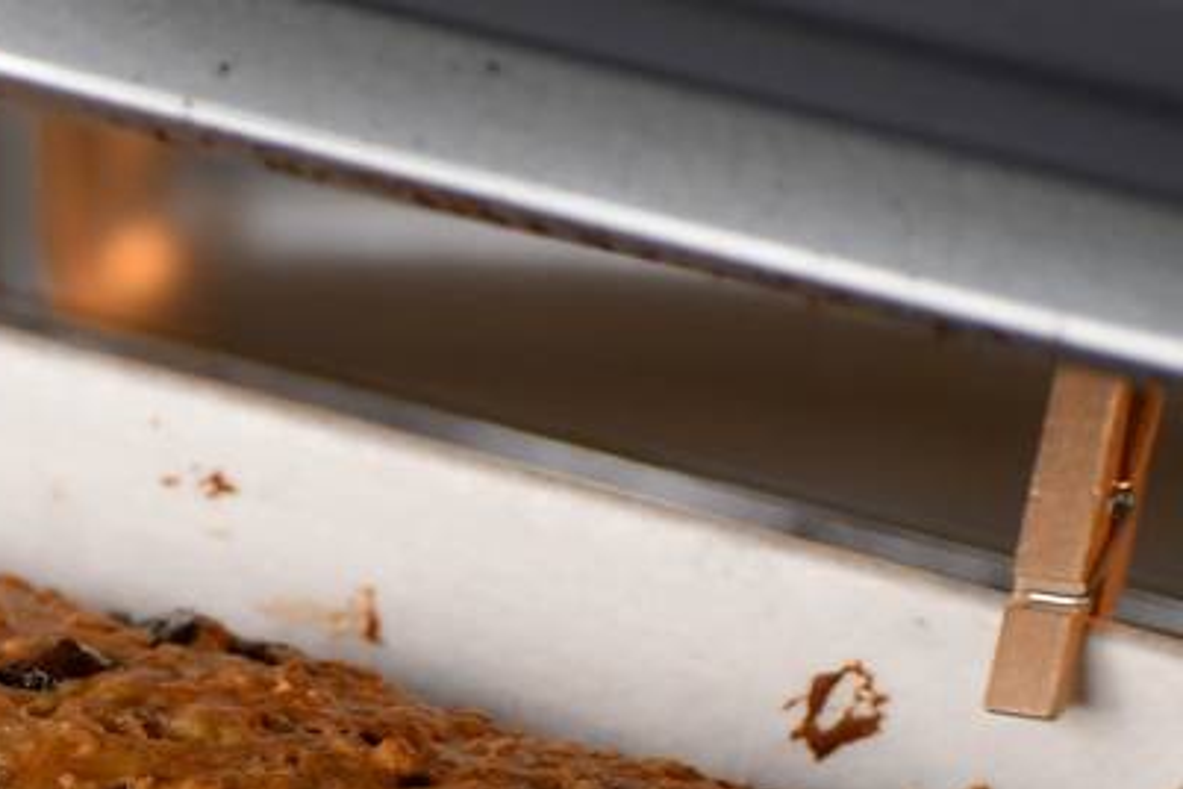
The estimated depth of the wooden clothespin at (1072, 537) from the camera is 76.7cm.
